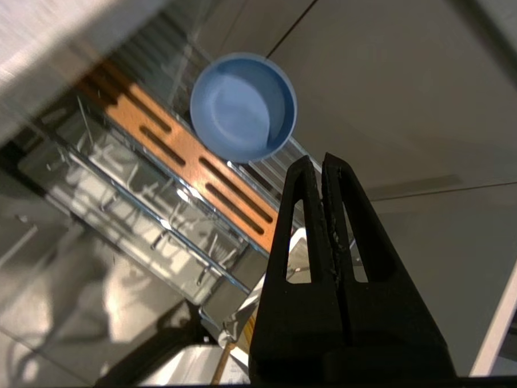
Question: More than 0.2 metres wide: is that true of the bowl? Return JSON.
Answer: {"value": false}

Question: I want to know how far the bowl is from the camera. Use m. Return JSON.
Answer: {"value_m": 0.442}

